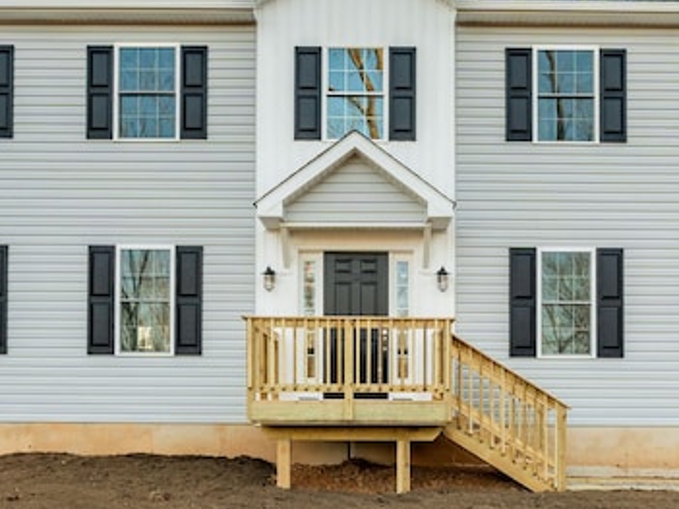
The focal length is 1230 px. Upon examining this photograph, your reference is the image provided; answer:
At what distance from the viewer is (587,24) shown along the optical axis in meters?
15.8

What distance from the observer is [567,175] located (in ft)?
51.8

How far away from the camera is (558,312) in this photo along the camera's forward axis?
15722mm

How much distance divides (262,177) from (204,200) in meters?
0.81

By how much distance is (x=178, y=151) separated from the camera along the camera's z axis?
51.8 ft

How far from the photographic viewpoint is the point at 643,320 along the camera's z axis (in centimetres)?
1573

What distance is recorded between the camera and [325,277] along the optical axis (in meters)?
15.5

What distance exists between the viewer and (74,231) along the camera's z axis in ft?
51.9

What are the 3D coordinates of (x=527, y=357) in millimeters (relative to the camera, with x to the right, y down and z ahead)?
(2377, 1296, 15622)

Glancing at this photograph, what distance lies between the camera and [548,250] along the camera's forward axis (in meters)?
15.7

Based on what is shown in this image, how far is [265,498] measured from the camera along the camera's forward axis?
13.2 m

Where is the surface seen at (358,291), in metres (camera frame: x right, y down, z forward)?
(0.24, 0.46, 15.48)

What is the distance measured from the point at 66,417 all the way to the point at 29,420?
1.54ft

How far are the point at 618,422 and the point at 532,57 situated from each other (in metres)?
4.80

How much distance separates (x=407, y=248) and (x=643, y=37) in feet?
13.6

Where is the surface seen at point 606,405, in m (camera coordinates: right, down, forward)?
(3.38, 1.91, 15.65)

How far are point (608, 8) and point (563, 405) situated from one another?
16.7 ft

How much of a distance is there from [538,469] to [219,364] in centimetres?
421
